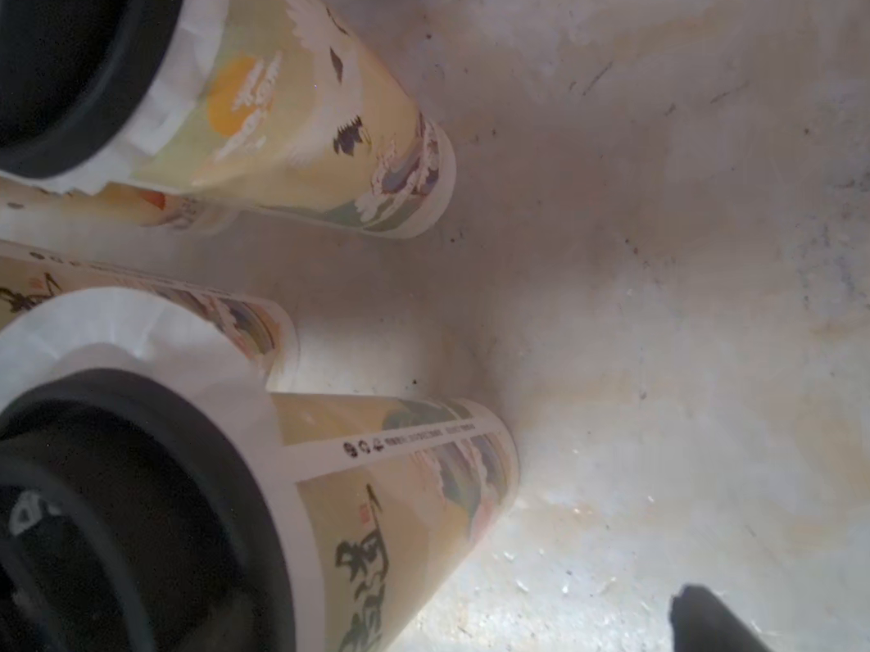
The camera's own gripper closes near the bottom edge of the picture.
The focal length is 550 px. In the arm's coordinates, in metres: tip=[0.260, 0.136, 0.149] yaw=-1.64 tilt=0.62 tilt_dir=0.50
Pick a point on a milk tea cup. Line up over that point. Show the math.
Milk tea cup: pixel (401, 541)
Spot straight below the gripper: (588, 472)
Offset right in the picture ~ -0.026 m
Offset up in the picture ~ 0.005 m, after correcting for the viewing angle (in raw pixels, the point is below the landing spot)
Picture right, in the arm's axes = (cos(yaw), sin(yaw)) = (cos(-1.64), sin(-1.64)) = (-0.069, -0.998)
Picture up, in the arm's axes = (-sin(yaw), cos(yaw)) = (0.998, -0.069)
Move = offset right * picture right + offset up * picture up = -0.026 * (-0.069, -0.998) + 0.005 * (0.998, -0.069) = (0.007, 0.026) m
Target = tip + move = (0.260, 0.136) + (0.007, 0.026) = (0.267, 0.162) m
Distance to move = sqrt(0.007**2 + 0.026**2) = 0.027 m
Lined up before moving (within 0.02 m)? 0.027 >= 0.02, so no
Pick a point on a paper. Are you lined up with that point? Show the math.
Paper: pixel (111, 345)
Spot straight below the gripper: (588, 472)
Offset right in the picture ~ -0.064 m
Offset up in the picture ~ 0.047 m
Picture right, in the arm's axes = (cos(yaw), sin(yaw)) = (cos(-1.64), sin(-1.64)) = (-0.069, -0.998)
Picture up, in the arm's axes = (-sin(yaw), cos(yaw)) = (0.998, -0.069)
Move = offset right * picture right + offset up * picture up = -0.064 * (-0.069, -0.998) + 0.047 * (0.998, -0.069) = (0.051, 0.061) m
Target = tip + move = (0.260, 0.136) + (0.051, 0.061) = (0.311, 0.197) m
Distance to move = sqrt(0.051**2 + 0.061**2) = 0.080 m
Lined up (within 0.02 m)? 0.080 >= 0.02, so no
